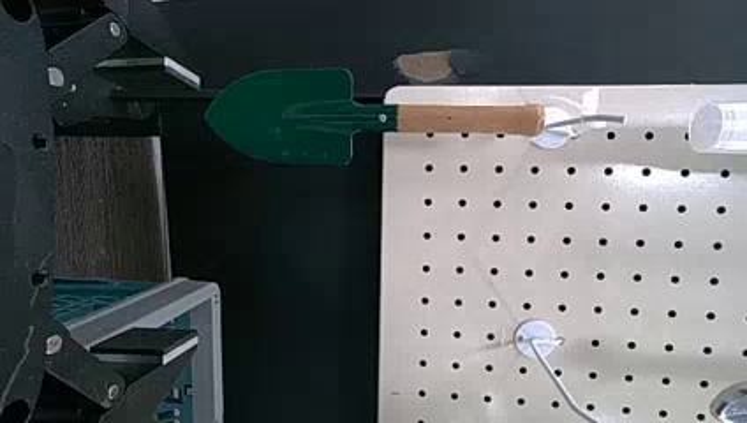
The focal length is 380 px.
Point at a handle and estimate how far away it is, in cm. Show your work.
Pixel: (488, 118)
Edge pixels: (399, 119), (543, 119)
Size in pixels = 543 - 399 = 144 px
Real size ≈ 9.3 cm
Distance from the camera = focal length * real size / size in pixels = 380 * 9.3 / 144 = 24.5 cm
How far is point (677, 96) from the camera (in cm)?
29.8
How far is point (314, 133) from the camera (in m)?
0.24
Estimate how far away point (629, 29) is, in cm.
34.2
